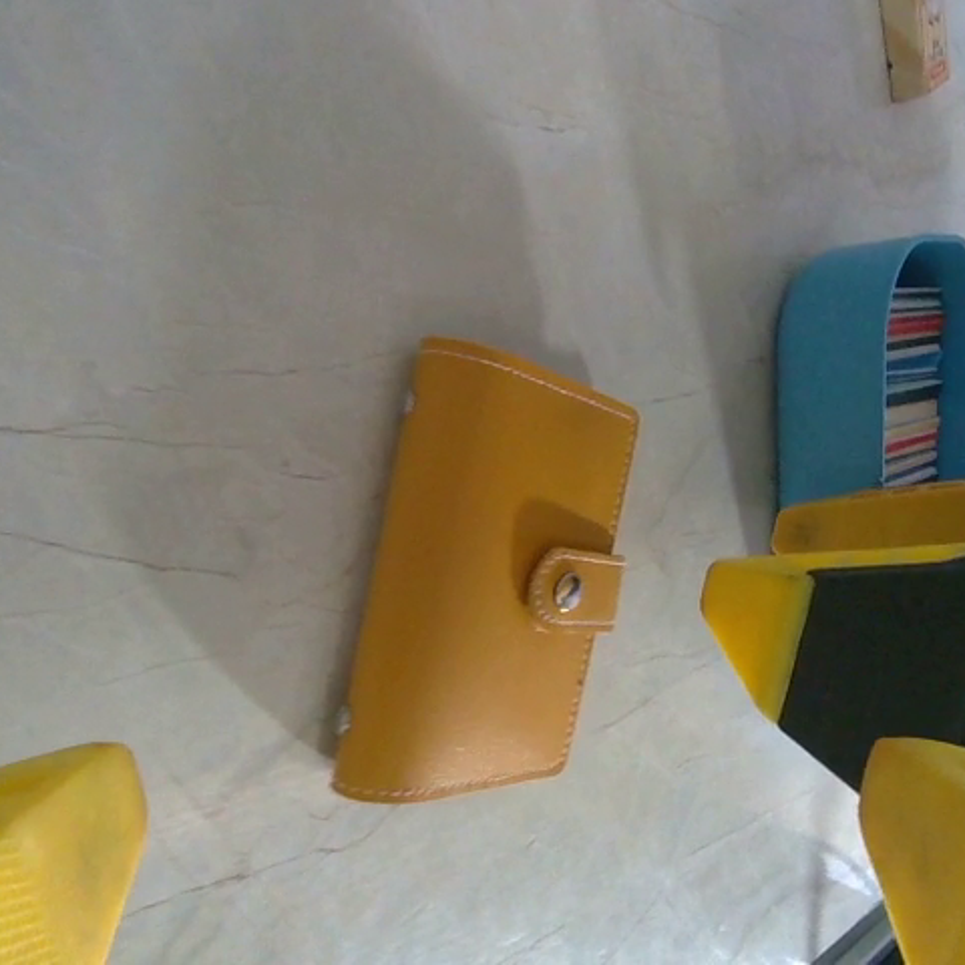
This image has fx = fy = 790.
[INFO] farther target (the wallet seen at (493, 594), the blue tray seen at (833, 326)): The blue tray.
